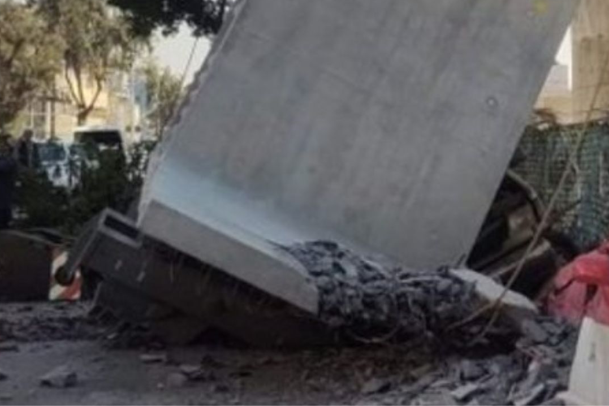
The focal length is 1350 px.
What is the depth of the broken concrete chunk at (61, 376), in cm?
960.9
